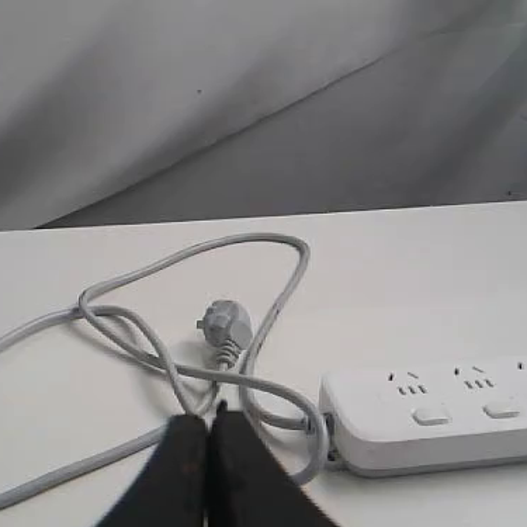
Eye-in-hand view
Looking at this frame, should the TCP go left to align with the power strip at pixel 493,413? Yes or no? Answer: no
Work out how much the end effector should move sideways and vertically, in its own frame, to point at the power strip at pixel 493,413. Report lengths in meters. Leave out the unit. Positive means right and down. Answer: (0.156, 0.115)
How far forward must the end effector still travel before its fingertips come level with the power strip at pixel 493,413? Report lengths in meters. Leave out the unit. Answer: 0.232
